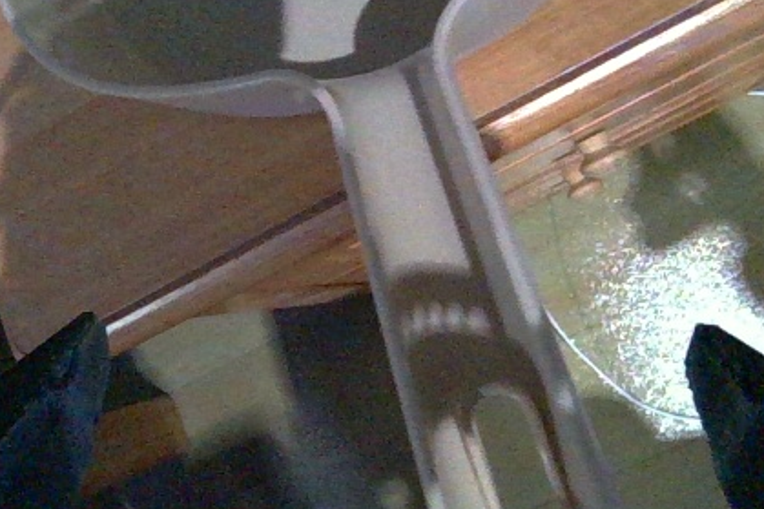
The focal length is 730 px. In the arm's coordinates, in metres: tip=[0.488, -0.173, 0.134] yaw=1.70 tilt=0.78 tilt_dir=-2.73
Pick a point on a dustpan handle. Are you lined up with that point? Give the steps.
Dustpan handle: pixel (467, 329)
Going straight down, the gripper lands at: (428, 348)
Gap right in the image ≈ 0.008 m
Gap up in the image ≈ 0.004 m
Image right, in the arm's axes = (cos(yaw), sin(yaw)) = (cos(1.70), sin(1.70)) = (-0.129, 0.992)
Image up, in the arm's axes = (-sin(yaw), cos(yaw)) = (-0.992, -0.129)
Move = gap right × image right + gap up × image up = 0.008 × (-0.129, 0.992) + 0.004 × (-0.992, -0.129) = (-0.005, 0.007) m
Goal = tip + move = (0.488, -0.173) + (-0.005, 0.007) = (0.483, -0.166) m
Distance to move = √((-0.005)² + 0.007²) = 0.009 m
Lined up (within 0.02 m)? 0.009 < 0.02, so yes
